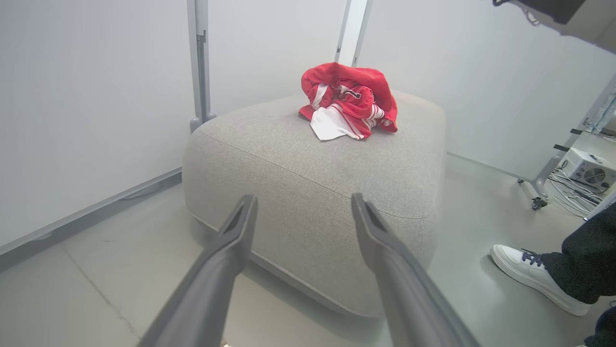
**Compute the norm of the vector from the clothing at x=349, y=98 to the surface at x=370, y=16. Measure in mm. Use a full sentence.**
Measured in 3D, the distance from the clothing at x=349, y=98 to the surface at x=370, y=16 is 1188 mm.

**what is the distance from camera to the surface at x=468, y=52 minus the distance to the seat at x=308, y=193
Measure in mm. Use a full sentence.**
The range offset of the surface at x=468, y=52 beyond the seat at x=308, y=193 is 764 mm.

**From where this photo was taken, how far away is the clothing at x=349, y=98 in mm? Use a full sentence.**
The picture puts the clothing at x=349, y=98 at a depth of 518 mm.

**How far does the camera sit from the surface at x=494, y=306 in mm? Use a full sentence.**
The camera is separated from the surface at x=494, y=306 by 643 mm.

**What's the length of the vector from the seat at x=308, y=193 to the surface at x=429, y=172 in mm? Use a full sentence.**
The seat at x=308, y=193 and the surface at x=429, y=172 sit about 260 mm from each other.

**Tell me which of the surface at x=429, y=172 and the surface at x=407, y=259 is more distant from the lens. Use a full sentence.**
In terms of distance to the camera, between the surface at x=429, y=172 and the surface at x=407, y=259 the larger belongs to the surface at x=429, y=172.

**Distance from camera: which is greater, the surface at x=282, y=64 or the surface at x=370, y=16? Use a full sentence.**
Of the pair the surface at x=282, y=64 and the surface at x=370, y=16, the one farther out is the surface at x=370, y=16.

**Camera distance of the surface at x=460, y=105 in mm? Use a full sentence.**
From the lens, the surface at x=460, y=105 is about 1281 mm away.

